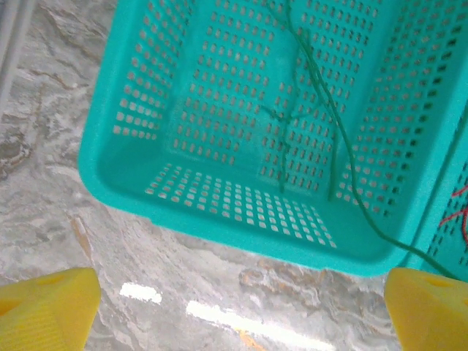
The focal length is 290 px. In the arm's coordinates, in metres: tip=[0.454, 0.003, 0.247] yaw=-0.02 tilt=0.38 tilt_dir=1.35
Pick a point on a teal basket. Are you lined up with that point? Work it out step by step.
Teal basket: at (180, 151)
Going straight down, the gripper lands at: (227, 203)
Offset right in the image ~ -0.047 m
Offset up in the image ~ 0.046 m
Image right, in the arm's axes = (cos(yaw), sin(yaw)) = (cos(-0.02), sin(-0.02)) = (1.000, -0.020)
Image up, in the arm's axes = (-sin(yaw), cos(yaw)) = (0.020, 1.000)
Move = offset right * image right + offset up * image up = -0.047 * (1.000, -0.020) + 0.046 * (0.020, 1.000) = (-0.046, 0.047) m
Goal = tip + move = (0.454, 0.003) + (-0.046, 0.047) = (0.408, 0.050) m
Length of the move = sqrt((-0.046)**2 + 0.047**2) = 0.066 m
Lined up (within 0.02 m)? 0.066 >= 0.02, so no
